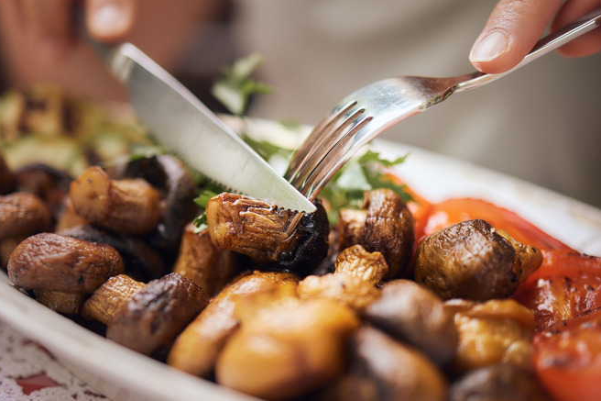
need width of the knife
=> Around 22mm, I'd say.
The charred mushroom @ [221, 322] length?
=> I'd put the charred mushroom @ [221, 322] at 40mm.
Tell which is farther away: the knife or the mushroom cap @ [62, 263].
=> The knife is farther.
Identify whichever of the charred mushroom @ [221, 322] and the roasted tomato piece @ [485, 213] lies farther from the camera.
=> The roasted tomato piece sits farther back.
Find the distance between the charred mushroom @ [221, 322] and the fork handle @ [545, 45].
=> Looks like 148mm.
